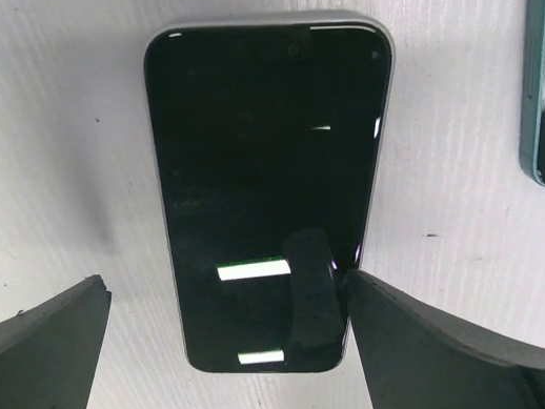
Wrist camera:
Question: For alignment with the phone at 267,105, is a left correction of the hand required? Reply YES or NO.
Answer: NO.

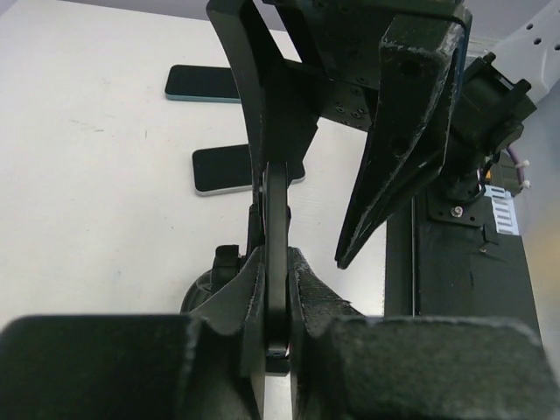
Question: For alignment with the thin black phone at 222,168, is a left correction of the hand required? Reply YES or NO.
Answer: YES.

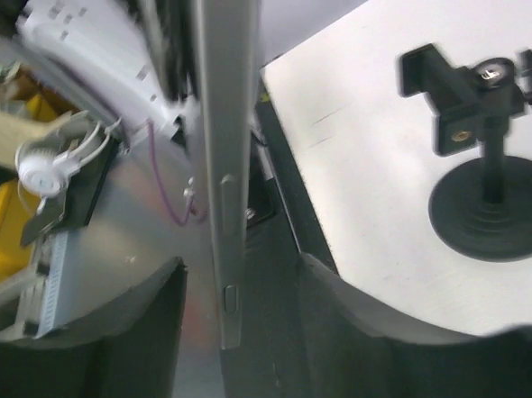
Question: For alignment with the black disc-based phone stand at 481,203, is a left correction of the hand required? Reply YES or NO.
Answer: NO.

